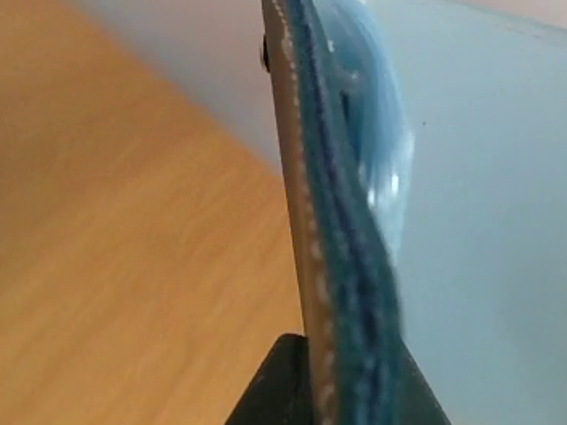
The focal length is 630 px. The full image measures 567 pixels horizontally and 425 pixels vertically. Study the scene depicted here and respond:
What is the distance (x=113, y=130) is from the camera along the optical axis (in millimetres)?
639

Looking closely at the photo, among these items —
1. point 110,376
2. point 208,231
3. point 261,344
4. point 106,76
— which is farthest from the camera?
point 106,76

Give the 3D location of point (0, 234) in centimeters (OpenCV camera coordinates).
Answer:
(-20.3, 1.5, 47.3)

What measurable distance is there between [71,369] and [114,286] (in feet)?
0.27

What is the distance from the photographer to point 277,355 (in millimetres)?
87

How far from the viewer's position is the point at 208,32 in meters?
0.78

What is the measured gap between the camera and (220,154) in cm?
72.4

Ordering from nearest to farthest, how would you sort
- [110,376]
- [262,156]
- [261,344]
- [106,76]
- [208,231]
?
[110,376]
[261,344]
[208,231]
[106,76]
[262,156]

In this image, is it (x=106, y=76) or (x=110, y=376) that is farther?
(x=106, y=76)

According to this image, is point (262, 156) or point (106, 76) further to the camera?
point (262, 156)

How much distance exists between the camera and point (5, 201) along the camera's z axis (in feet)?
1.63

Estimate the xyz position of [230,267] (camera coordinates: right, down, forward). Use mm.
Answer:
(-48, 49, 594)

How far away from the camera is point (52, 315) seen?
17.71 inches

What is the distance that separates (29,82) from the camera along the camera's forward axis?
61.7cm

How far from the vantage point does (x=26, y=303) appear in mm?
444

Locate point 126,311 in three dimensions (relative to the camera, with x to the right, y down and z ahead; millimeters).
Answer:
(-116, 73, 488)

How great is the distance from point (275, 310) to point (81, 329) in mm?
187

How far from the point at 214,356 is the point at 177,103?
351 millimetres

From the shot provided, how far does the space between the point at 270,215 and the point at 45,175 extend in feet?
0.79

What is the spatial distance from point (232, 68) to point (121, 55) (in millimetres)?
133

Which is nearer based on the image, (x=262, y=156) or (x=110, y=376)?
(x=110, y=376)

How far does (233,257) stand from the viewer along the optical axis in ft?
1.99

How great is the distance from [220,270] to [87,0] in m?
0.45
